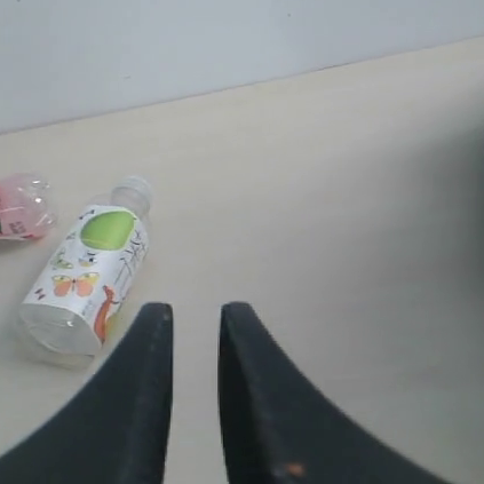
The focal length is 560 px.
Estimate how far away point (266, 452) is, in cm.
6.7
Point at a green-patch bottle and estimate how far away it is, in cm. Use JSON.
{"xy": [86, 271], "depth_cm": 44.4}
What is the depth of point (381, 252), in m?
0.478
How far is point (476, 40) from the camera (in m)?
0.697
